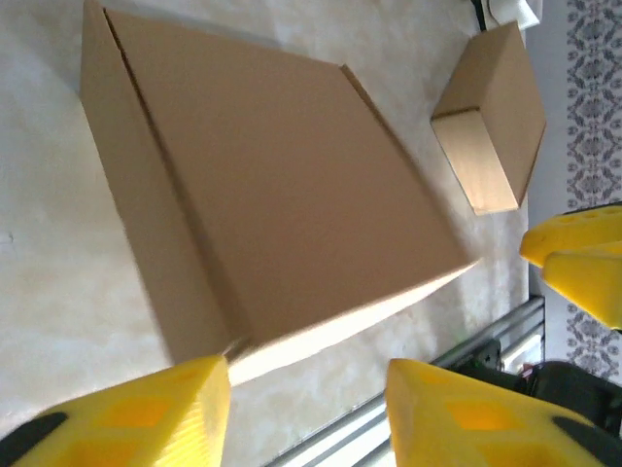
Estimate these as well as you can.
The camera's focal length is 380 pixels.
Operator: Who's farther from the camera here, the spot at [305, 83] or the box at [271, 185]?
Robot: spot at [305, 83]
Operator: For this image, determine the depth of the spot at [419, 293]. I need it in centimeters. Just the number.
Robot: 18.4
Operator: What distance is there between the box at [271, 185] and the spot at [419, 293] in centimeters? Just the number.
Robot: 9.1
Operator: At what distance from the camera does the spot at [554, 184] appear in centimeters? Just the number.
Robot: 64.3
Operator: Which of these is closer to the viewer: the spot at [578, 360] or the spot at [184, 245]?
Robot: spot at [184, 245]
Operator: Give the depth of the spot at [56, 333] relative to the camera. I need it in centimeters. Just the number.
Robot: 18.2
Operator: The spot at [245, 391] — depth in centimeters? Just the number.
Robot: 25.6
